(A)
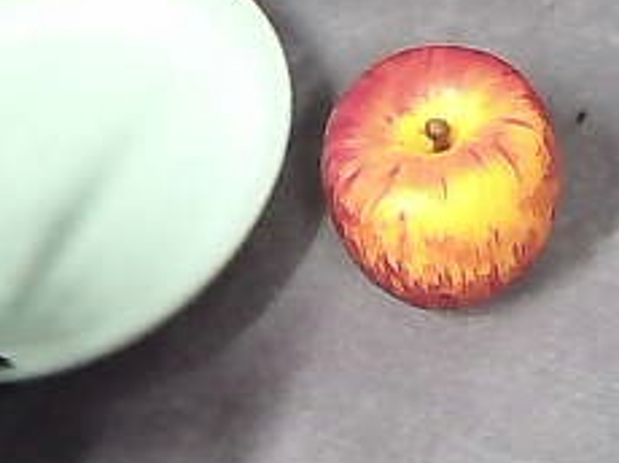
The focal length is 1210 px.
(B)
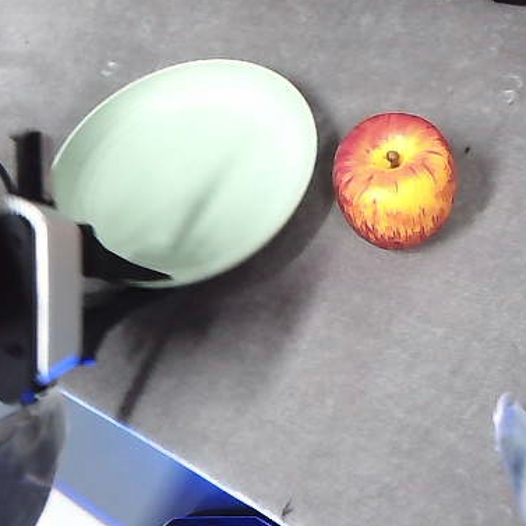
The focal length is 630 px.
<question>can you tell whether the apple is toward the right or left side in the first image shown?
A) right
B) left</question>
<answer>A) right</answer>
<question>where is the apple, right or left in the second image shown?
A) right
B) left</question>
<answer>A) right</answer>
